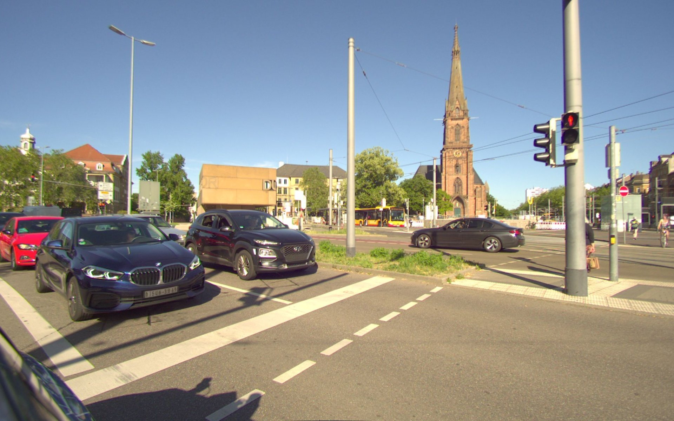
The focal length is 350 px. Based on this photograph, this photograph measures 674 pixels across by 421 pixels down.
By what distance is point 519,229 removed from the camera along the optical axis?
1412cm

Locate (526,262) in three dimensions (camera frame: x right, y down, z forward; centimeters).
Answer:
(634, 171, 1145)

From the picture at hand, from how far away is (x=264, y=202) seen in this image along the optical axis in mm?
45232

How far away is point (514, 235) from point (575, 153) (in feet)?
29.4

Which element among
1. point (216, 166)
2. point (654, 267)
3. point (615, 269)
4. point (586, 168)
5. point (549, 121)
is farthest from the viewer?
point (216, 166)

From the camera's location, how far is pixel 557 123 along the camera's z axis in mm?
6407

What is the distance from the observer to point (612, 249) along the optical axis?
7.90 m

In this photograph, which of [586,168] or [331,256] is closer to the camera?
[586,168]

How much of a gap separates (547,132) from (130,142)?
870 inches

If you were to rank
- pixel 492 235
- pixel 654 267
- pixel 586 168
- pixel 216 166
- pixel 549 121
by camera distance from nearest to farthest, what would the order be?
pixel 586 168 → pixel 549 121 → pixel 654 267 → pixel 492 235 → pixel 216 166

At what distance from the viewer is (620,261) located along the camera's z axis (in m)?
7.86

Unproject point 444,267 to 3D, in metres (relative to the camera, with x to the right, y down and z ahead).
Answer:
(2.78, 1.40, 8.64)

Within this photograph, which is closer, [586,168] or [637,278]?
[586,168]

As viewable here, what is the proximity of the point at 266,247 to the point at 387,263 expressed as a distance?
407cm

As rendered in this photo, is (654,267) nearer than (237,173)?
Yes

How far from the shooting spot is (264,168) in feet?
149

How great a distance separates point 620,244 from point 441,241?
8155 mm

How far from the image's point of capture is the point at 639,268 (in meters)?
9.96

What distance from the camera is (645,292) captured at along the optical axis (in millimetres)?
6545

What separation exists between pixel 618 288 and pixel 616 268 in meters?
1.42

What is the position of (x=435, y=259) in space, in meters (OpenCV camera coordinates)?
(2.67, 1.27, 9.06)

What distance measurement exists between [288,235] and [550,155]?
17.9 ft

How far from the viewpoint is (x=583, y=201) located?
6150 mm
